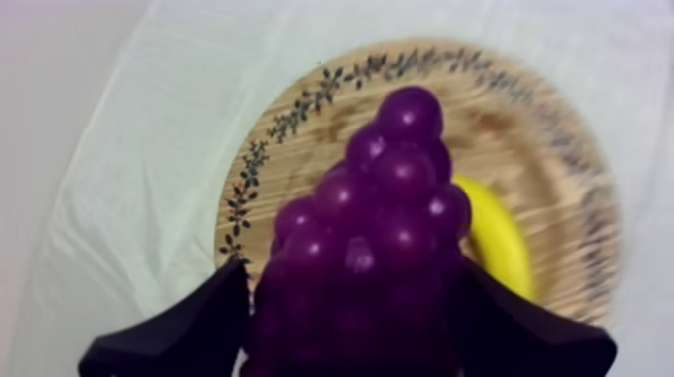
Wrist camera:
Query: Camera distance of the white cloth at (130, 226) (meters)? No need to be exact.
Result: 0.36
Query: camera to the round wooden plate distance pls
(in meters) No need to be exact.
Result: 0.28
